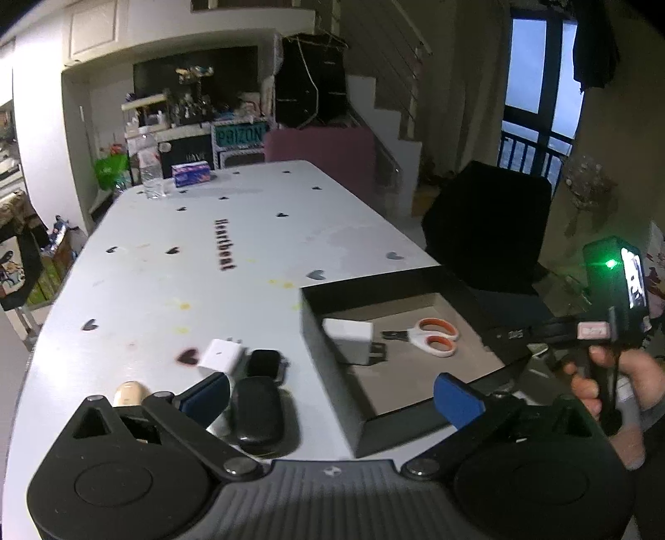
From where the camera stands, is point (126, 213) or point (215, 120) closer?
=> Point (126, 213)
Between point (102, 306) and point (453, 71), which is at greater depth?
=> Point (453, 71)
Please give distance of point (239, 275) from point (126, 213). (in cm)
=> Approx. 52.4 centimetres
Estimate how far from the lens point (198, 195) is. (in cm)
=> Approx. 77.8 centimetres
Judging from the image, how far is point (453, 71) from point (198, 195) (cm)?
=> Approx. 275.2 centimetres
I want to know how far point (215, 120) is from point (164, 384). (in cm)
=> Approx. 195.1 centimetres
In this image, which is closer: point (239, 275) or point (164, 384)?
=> Point (164, 384)
